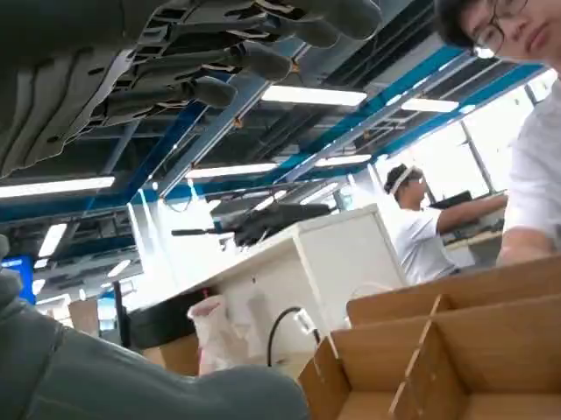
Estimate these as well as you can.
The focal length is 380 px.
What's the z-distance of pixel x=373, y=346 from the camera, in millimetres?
290 mm
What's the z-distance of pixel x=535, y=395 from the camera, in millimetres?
219 mm
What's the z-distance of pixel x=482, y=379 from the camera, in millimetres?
239 mm
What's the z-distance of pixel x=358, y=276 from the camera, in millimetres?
600 mm
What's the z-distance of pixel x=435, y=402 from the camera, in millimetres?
225 mm
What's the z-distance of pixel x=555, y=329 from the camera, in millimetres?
203 mm
